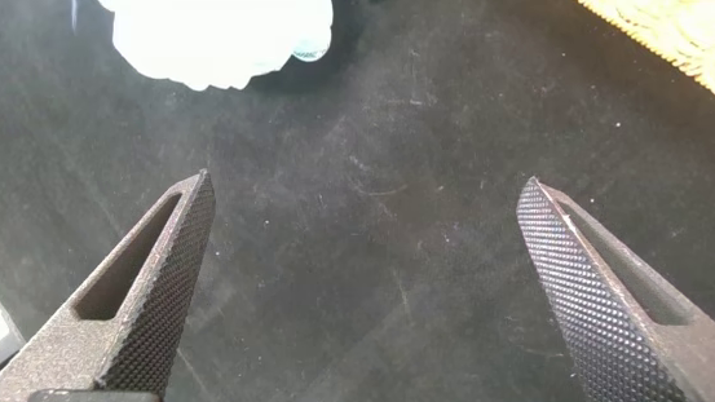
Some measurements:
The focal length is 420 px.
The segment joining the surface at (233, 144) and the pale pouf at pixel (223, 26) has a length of nine centimetres.
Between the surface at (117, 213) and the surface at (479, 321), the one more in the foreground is the surface at (479, 321).
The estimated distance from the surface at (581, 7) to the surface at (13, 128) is forty-four centimetres.
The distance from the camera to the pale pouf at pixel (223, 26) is twenty-two centimetres.
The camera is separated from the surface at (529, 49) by twenty-four centimetres.
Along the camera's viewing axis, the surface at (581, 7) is twenty-three centimetres out.
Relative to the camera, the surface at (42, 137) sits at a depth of thirty-five centimetres.
